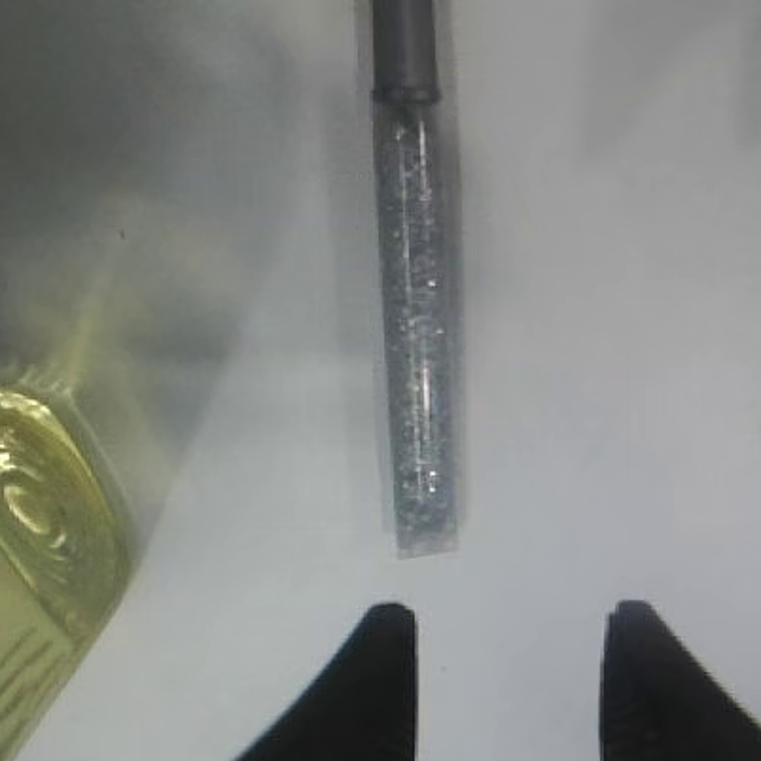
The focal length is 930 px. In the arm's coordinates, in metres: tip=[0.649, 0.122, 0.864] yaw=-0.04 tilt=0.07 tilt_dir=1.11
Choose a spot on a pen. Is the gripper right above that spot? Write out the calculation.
Pen: at (413, 341)
Spot straight below the gripper: (493, 440)
Error right in the image ~ -0.018 m
Error up in the image ~ 0.023 m
Image right, in the arm's axes = (cos(yaw), sin(yaw)) = (cos(-0.04), sin(-0.04)) = (0.999, -0.040)
Image up, in the arm's axes = (-sin(yaw), cos(yaw)) = (0.040, 0.999)
Move = error right * image right + error up * image up = -0.018 * (0.999, -0.040) + 0.023 * (0.040, 0.999) = (-0.017, 0.024) m
Goal = tip + move = (0.649, 0.122) + (-0.017, 0.024) = (0.632, 0.146) m
Length of the move = sqrt((-0.017)**2 + 0.024**2) = 0.029 m
Lined up (within 0.02 m)? 0.029 >= 0.02, so no
